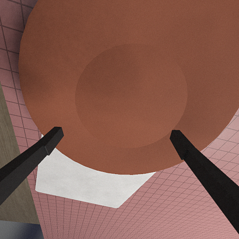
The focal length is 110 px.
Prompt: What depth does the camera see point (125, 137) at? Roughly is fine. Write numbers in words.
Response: One hundred eighty-six millimetres

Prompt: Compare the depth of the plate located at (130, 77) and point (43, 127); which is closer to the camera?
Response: The plate located at (130, 77)

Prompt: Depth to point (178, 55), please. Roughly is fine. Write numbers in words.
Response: One hundred twenty-two millimetres

